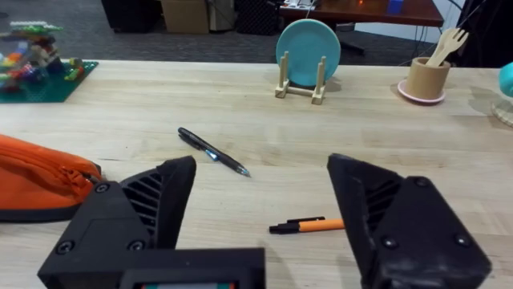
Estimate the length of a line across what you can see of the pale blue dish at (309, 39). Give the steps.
True size ≈ 11.4 cm
Opposite edges: (289, 25), (328, 78)
Apparent size = √((328 − 289)² + (78 − 25)²) = 66 px
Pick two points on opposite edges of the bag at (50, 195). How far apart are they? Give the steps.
True size ≈ 8.4 cm
Opposite edges: (50, 149), (50, 221)
Apparent size = 221 − 149 = 72 px
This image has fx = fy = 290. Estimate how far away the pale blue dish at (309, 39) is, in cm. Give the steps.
Depth = focal length × true size ÷ apparent size = 290 × 11.4 ÷ 66 = 50.1 cm
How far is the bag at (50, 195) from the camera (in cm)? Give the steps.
Depth = focal length × true size ÷ apparent size = 290 × 8.4 ÷ 72 = 33.8 cm
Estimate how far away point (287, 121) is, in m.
0.48
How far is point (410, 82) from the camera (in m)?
0.51
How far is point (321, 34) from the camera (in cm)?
49.5
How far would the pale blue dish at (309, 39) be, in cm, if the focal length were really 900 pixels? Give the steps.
Depth = focal length × true size ÷ apparent size = 900 × 11.4 ÷ 66 = 155.5 cm
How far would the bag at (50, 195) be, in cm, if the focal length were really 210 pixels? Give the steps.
Depth = focal length × true size ÷ apparent size = 210 × 8.4 ÷ 72 = 24.5 cm
